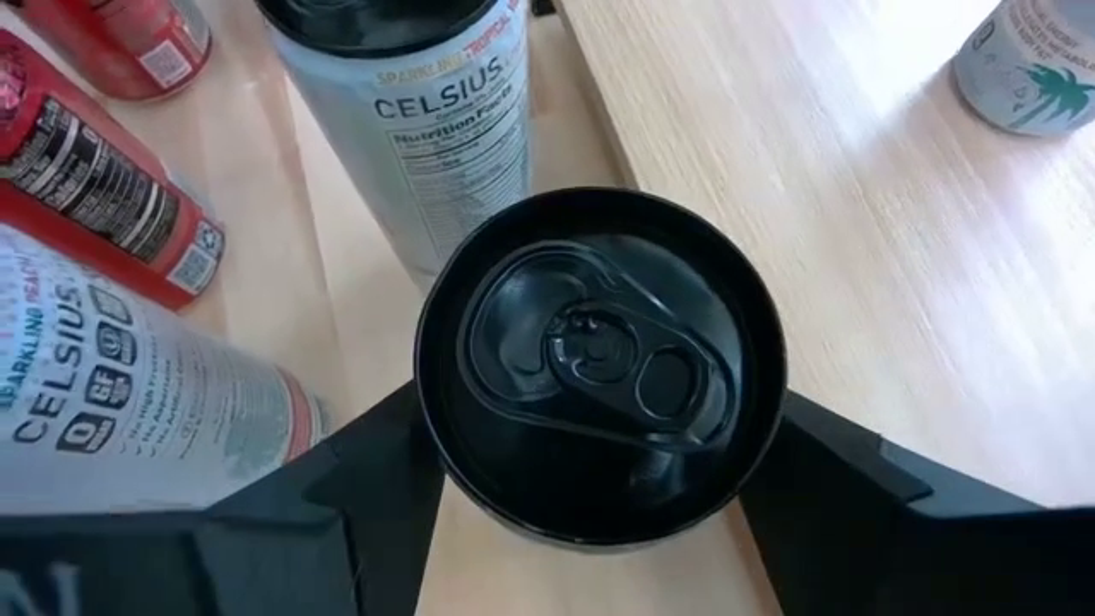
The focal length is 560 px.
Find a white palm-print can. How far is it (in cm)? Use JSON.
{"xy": [1023, 60], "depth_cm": 20.1}
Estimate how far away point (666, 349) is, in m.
0.076
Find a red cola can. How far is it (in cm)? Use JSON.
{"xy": [93, 195], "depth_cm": 17.7}
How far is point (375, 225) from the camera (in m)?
0.262
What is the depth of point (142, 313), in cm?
12.2
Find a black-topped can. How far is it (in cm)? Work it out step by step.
Location: (603, 358)
Edge pixels: (416, 367), (784, 367)
Apparent span = 784 - 416 = 368 px
Actual span ≈ 5.1 cm
Distance from the camera = focal length · actual span / apparent span = 560 · 5.1 / 368 = 7.8 cm
